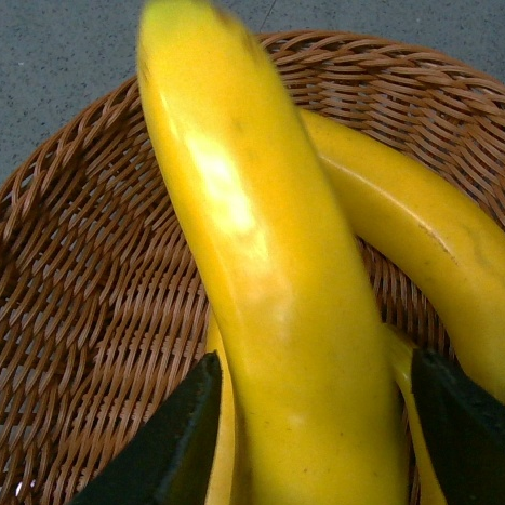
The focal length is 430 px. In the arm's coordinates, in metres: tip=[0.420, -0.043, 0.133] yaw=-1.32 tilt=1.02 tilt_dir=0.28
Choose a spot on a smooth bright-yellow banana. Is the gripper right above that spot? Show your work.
Smooth bright-yellow banana: pixel (266, 304)
Spot straight below the gripper: (300, 361)
Offset right in the picture ~ -0.007 m
Offset up in the picture ~ 0.007 m
Picture right, in the arm's axes = (cos(yaw), sin(yaw)) = (cos(-1.32), sin(-1.32)) = (0.248, -0.969)
Picture up, in the arm's axes = (-sin(yaw), cos(yaw)) = (0.969, 0.248)
Move = offset right * picture right + offset up * picture up = -0.007 * (0.248, -0.969) + 0.007 * (0.969, 0.248) = (0.005, 0.009) m
Goal = tip + move = (0.420, -0.043) + (0.005, 0.009) = (0.425, -0.034) m
Length of the move = sqrt(0.005**2 + 0.009**2) = 0.010 m
Lined up (within 0.02 m)? 0.010 < 0.02, so yes
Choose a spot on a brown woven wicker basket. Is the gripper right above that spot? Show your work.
Brown woven wicker basket: pixel (50, 281)
Spot straight below the gripper: (300, 361)
Offset right in the picture ~ -0.108 m
Offset up in the picture ~ 0.055 m
Picture right, in the arm's axes = (cos(yaw), sin(yaw)) = (cos(-1.32), sin(-1.32)) = (0.248, -0.969)
Picture up, in the arm's axes = (-sin(yaw), cos(yaw)) = (0.969, 0.248)
Move = offset right * picture right + offset up * picture up = -0.108 * (0.248, -0.969) + 0.055 * (0.969, 0.248) = (0.027, 0.118) m
Goal = tip + move = (0.420, -0.043) + (0.027, 0.118) = (0.447, 0.075) m
Length of the move = sqrt(0.027**2 + 0.118**2) = 0.121 m
Lined up (within 0.02 m)? 0.121 >= 0.02, so no
